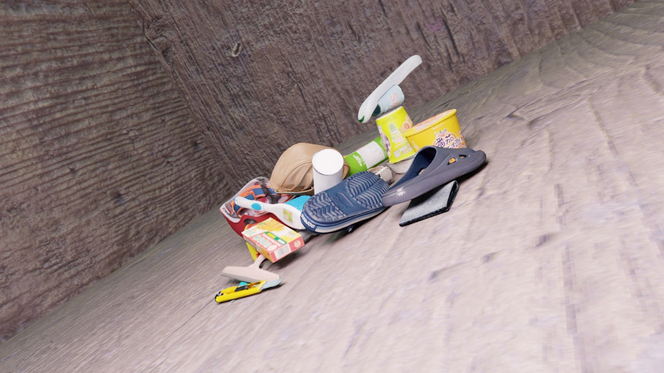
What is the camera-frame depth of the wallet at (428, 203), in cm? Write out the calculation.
Edge pixels: (399, 225), (457, 181)
Real size parallel to the image plane ≈ 13.3 cm
Apparent size = √((457 − 399)² + (225 − 181)²) = 73 px
Focal length ≈ 480 px
Depth = focal length × real size / apparent size = 480 × 13.3 / 73 = 87.5 cm
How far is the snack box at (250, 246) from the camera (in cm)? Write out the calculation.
Edge pixels: (252, 218), (252, 260)
Real size parallel to the image plane ≈ 9.9 cm
Apparent size = 260 − 218 = 42 px
Depth = focal length × real size / apparent size = 480 × 9.9 / 42 = 113.1 cm
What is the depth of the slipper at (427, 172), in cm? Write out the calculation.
Edge pixels: (381, 199), (483, 152)
Real size parallel to the image plane ≈ 22.1 cm
Apparent size = √((483 − 381)² + (199 − 152)²) = 112 px
Depth = focal length × real size / apparent size = 480 × 22.1 / 112 = 94.7 cm
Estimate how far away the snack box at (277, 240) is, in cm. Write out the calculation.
Edge pixels: (247, 226), (287, 255)
Real size parallel to the image plane ≈ 10.6 cm
Apparent size = √((287 − 247)² + (255 − 226)²) = 49 px
Depth = focal length × real size / apparent size = 480 × 10.6 / 49 = 103.8 cm
